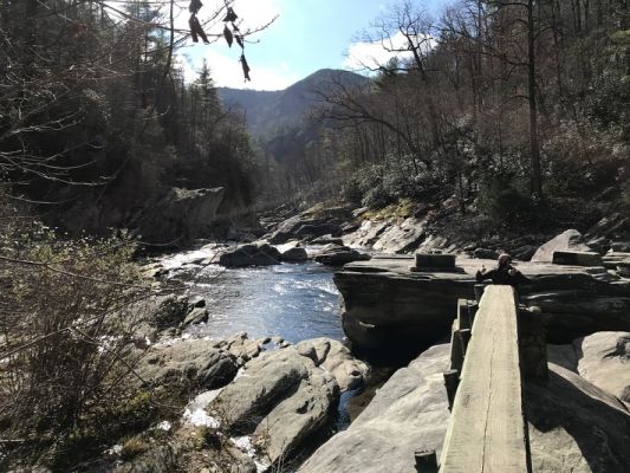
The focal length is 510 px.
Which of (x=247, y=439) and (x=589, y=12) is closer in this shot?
(x=247, y=439)

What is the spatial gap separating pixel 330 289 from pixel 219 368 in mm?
9784

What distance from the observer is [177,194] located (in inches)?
1449

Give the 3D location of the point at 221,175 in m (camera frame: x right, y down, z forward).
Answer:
(-9.74, -6.35, 53.10)

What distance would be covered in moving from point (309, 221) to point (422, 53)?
15901 millimetres

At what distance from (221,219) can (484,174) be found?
1062 inches

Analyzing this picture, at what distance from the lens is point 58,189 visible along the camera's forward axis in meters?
25.5

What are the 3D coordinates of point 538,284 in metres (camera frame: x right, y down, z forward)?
(4.55, 0.97, 10.46)

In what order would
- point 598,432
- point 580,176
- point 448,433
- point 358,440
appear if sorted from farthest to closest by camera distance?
point 580,176 > point 358,440 > point 598,432 > point 448,433

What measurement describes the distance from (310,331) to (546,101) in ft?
73.5

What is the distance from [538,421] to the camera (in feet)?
14.1

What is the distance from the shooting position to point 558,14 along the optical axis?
31900 millimetres

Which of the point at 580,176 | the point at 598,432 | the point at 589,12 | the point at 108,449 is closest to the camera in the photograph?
the point at 598,432

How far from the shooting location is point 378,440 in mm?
5439

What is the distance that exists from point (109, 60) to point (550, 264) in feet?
37.6

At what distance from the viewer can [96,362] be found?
7475 millimetres

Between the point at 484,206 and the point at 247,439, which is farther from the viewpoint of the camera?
the point at 484,206

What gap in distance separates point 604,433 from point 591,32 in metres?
30.7

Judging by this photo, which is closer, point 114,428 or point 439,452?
point 439,452

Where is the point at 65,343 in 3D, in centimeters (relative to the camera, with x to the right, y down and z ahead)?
(-326, 140, 664)

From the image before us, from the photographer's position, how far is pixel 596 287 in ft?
33.2

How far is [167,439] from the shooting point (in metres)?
7.01

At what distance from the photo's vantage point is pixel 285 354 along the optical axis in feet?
34.7
